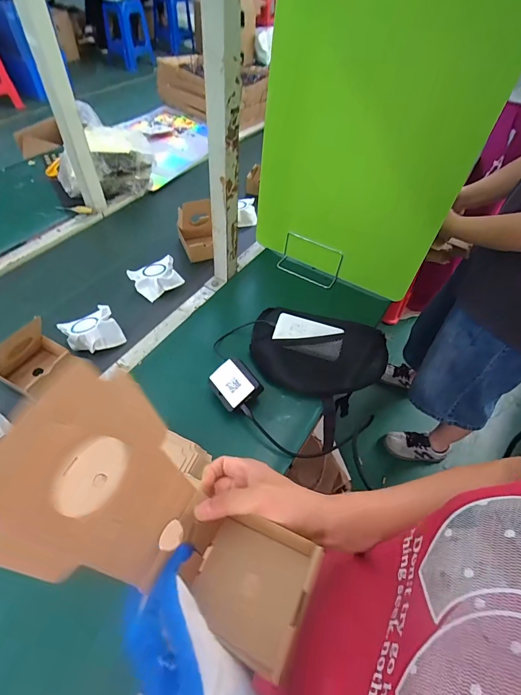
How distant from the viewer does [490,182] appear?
88.6cm

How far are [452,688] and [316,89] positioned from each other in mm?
497

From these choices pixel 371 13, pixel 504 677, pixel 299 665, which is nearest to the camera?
pixel 504 677

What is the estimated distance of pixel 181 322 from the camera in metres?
0.771

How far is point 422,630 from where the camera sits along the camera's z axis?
205mm

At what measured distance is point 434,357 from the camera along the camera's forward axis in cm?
106.1

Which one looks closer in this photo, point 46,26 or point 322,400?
point 322,400

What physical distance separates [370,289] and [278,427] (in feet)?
1.421

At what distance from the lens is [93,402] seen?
0.229 meters

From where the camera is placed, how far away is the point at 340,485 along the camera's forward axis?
1263mm

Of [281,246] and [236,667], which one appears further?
[281,246]

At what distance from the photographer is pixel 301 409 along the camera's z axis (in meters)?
0.659

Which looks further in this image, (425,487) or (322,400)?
(322,400)

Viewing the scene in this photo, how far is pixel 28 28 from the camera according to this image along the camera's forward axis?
29.33 inches

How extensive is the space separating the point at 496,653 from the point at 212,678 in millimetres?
191

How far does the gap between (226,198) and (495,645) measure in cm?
70.7

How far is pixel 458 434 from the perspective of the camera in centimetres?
129.1

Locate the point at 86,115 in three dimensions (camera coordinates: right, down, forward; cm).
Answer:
(-55.2, -73.5, 111.9)

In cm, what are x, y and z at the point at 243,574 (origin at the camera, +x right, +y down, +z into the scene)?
(-1.6, 21.9, 34.1)

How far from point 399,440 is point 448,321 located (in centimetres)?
58.6

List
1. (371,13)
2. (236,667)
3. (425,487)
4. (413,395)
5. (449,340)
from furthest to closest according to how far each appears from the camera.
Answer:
(413,395)
(449,340)
(425,487)
(236,667)
(371,13)

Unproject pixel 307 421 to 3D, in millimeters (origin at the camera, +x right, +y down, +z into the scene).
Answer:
(85, 135, 641)

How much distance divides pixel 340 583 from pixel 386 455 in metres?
1.150
